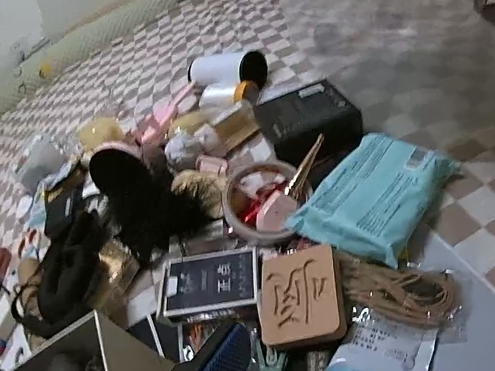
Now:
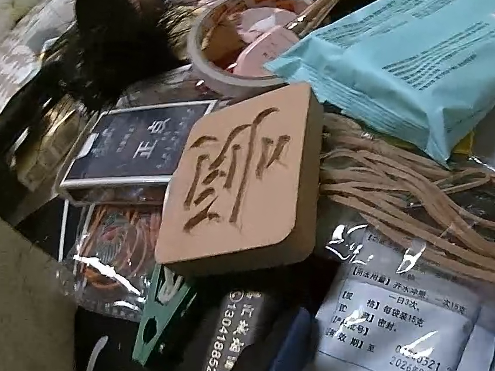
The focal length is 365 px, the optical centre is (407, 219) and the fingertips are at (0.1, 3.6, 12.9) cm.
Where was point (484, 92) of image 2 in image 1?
[408, 226]
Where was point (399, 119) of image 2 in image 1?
[369, 250]
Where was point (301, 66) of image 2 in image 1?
[305, 223]
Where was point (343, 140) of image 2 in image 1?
[345, 265]
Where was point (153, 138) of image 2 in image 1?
[226, 278]
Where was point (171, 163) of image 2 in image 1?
[248, 292]
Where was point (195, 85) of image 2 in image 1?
[227, 233]
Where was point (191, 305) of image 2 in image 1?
[287, 362]
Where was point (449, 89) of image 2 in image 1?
[391, 231]
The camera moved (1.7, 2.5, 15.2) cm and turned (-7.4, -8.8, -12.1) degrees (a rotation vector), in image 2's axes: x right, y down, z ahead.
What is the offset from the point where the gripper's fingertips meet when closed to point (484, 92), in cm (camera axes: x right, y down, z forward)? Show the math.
In image 1: (408, 226)
Lens distortion: small
Corrected for the turn = (408, 226) rotated by (7.4, 8.8, 12.1) degrees = (468, 185)
Parallax in y = 185 - 92 = 93 px
Pixels from centre = 185 - 219 = -34 px
Depth = (focal length · move down - pixels from centre · move ahead) / parallax = (365 · 2.5 - (-34) · 15.2) / 93 = (912.5 - (-516.8)) / 93 = 1429.3 / 93 = 15.4 cm
Right of the camera ≈ 3.5 cm
Down from the camera ≈ -5.7 cm
From the fingertips = (right, down, depth) - fingertips = (3.5, -5.7, 15.4) - (0.1, 3.6, 12.9) = (3.4, -9.3, 2.5) cm
Would closing now pinch that exact spot? no
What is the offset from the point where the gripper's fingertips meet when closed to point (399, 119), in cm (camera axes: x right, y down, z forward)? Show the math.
In image 1: (369, 250)
Lens distortion: small
Corrected for the turn = (369, 250) rotated by (7.4, 8.8, 12.1) degrees = (424, 200)
Parallax in y = 200 - 119 = 81 px
Pixels from centre = 200 - 219 = -19 px
Depth = (focal length · move down - pixels from centre · move ahead) / parallax = (365 · 2.5 - (-19) · 15.2) / 81 = (912.5 - (-288.8)) / 81 = 1201.3 / 81 = 14.8 cm
Right of the camera = (x - centre x) · depth / focal length = (399 - 407) · 14.8 / 365 = -0.3 cm
Down from the camera = (y - centre y) · depth / focal length = (119 - 219) · 14.8 / 365 = -4.1 cm
From the fingertips = (right, down, depth) - fingertips = (-0.3, -4.1, 14.8) - (0.1, 3.6, 12.9) = (-0.4, -7.7, 1.9) cm
Would closing now pinch that exact spot? no
